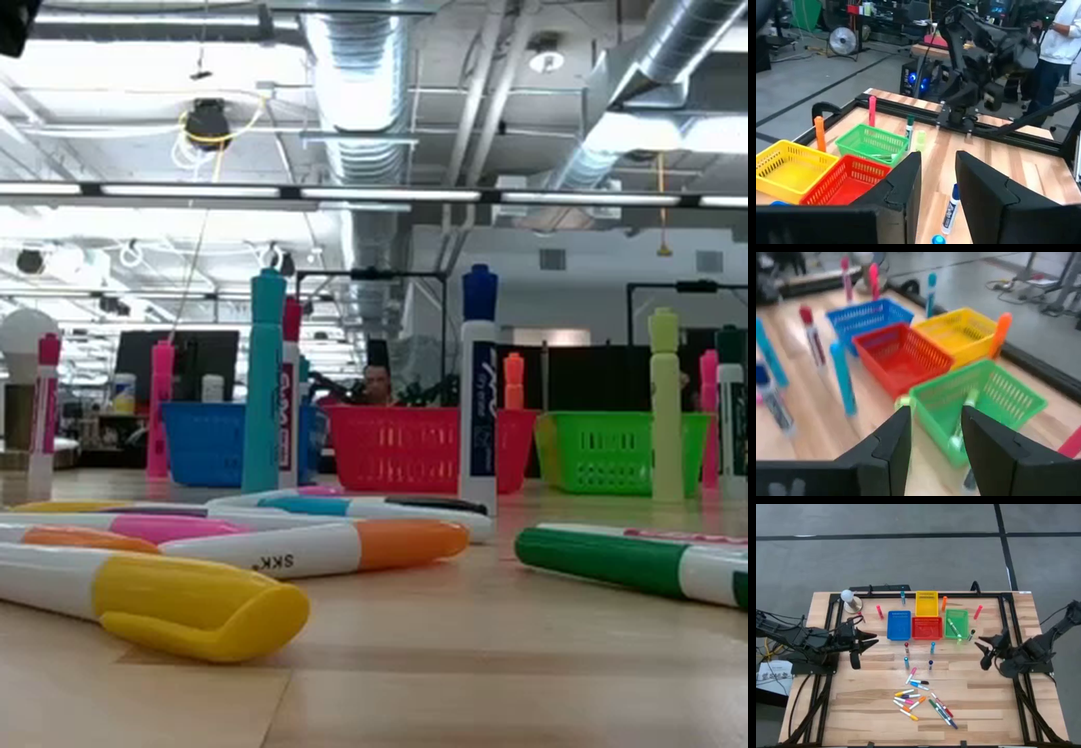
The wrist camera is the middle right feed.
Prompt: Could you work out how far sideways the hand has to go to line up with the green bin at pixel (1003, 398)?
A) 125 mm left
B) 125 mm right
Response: B

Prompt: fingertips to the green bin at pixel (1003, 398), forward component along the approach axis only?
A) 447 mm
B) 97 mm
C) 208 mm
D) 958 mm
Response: C

